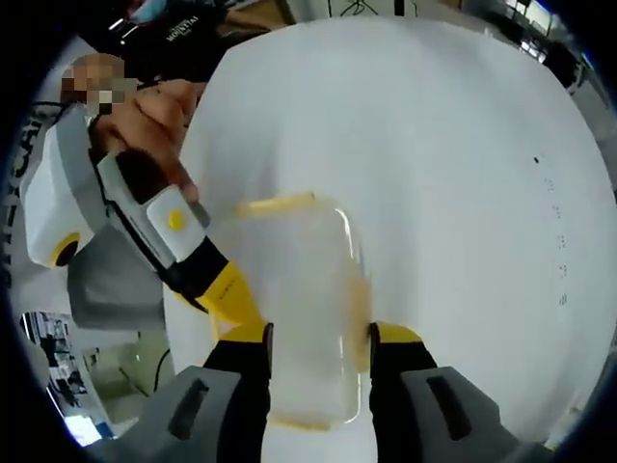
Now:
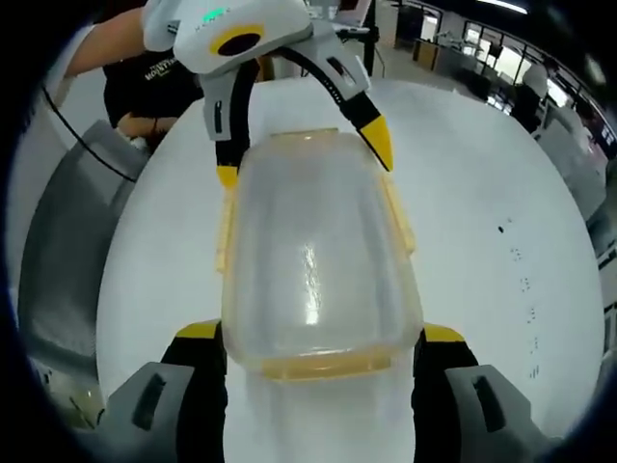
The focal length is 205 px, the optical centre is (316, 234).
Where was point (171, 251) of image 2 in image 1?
[250, 169]
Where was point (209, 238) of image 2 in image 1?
[291, 151]
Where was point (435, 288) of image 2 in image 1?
[485, 190]
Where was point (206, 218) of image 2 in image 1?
[283, 136]
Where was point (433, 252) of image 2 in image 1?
[481, 161]
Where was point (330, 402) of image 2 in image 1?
[415, 282]
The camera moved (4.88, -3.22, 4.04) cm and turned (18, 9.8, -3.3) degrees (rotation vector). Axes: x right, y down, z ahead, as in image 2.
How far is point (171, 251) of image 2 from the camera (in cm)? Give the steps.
In image 1: (250, 169)
Lens distortion: too large to triangulate
Estimated depth ≈ 19.4 cm
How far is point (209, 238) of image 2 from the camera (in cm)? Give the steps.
In image 1: (291, 151)
Lens distortion: too large to triangulate
Estimated depth ≈ 19.9 cm
